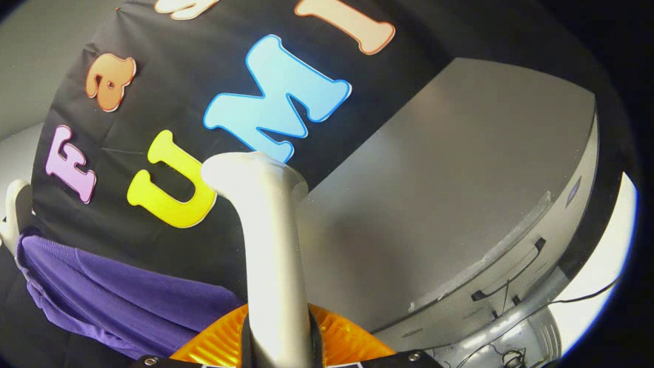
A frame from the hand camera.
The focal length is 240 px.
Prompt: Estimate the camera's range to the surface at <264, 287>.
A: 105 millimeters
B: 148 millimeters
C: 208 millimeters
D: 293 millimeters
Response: A

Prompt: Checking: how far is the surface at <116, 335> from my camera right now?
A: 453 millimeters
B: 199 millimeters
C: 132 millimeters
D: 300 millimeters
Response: B

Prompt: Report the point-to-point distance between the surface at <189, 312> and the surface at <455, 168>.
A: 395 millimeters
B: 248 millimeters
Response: A

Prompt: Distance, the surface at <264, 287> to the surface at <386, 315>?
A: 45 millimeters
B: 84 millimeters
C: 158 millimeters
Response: C

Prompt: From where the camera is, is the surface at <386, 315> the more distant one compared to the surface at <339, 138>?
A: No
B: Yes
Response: A

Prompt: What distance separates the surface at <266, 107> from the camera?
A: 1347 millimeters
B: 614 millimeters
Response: B

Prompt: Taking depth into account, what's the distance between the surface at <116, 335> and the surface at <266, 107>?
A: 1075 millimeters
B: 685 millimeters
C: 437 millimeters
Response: B

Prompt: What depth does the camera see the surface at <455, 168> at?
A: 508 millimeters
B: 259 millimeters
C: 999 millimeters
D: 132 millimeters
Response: B

